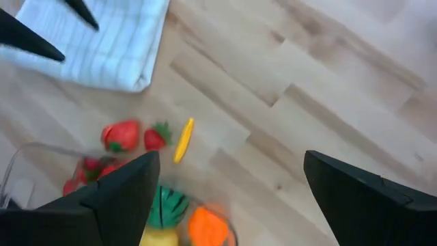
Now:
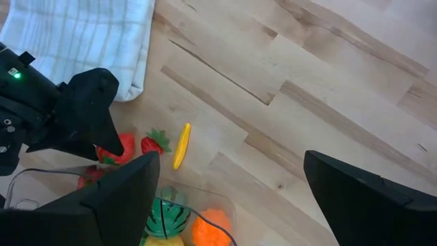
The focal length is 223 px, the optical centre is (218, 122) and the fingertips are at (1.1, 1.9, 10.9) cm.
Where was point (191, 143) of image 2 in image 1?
[193, 137]
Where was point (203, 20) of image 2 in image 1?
[214, 21]
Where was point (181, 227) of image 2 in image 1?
[178, 218]
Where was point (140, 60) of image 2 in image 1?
[150, 53]
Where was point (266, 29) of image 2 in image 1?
[274, 34]
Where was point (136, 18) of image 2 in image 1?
[151, 12]
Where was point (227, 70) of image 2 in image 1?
[234, 69]
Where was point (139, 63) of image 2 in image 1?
[149, 55]
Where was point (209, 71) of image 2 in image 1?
[217, 69]
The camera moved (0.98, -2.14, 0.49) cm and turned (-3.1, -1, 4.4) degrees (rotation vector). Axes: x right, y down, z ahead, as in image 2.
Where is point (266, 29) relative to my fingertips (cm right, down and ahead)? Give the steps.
Same point in image 1: (274, 34)
Lens distortion: small
Corrected for the turn = (274, 34) rotated by (3.1, 1, -4.4) degrees = (272, 15)
Parallax in y = 15 - 29 = -14 px
Pixels from centre = 15 - 122 = -107 px
Depth = (focal length · move down - pixels from centre · move ahead) / parallax = (223 · (-2.14) - (-107) · 0.49) / (-14) = (-477.22 - (-52.43)) / (-14) = -424.79 / (-14) = 30.3 cm
Right of the camera ≈ 6.7 cm
Down from the camera ≈ -12.7 cm
From the fingertips = (right, down, depth) - fingertips = (6.7, -12.7, 30.3) - (1.1, 1.9, 10.9) = (5.6, -14.6, 19.4) cm
Is that point where the fingertips would close? no
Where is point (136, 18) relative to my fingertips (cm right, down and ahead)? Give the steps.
Same point in image 1: (151, 12)
Lens distortion: small
Corrected for the turn = (151, 12) rotated by (3.1, 1, -4.4) degrees = (145, 3)
Parallax in y = 3 - 18 = -15 px
Pixels from centre = 3 - 122 = -119 px
Depth = (focal length · move down - pixels from centre · move ahead) / parallax = (223 · (-2.14) - (-119) · 0.49) / (-15) = (-477.22 - (-58.31)) / (-15) = -418.91 / (-15) = 27.9 cm
Right of the camera = (x - centre x) · depth / focal length = (136 - 218) · 27.9 / 223 = -10.3 cm
Down from the camera = (y - centre y) · depth / focal length = (18 - 122) · 27.9 / 223 = -13.0 cm
From the fingertips = (right, down, depth) - fingertips = (-10.3, -13.0, 27.9) - (1.1, 1.9, 10.9) = (-11.4, -14.9, 17.0) cm
Is that point where the fingertips would close? no
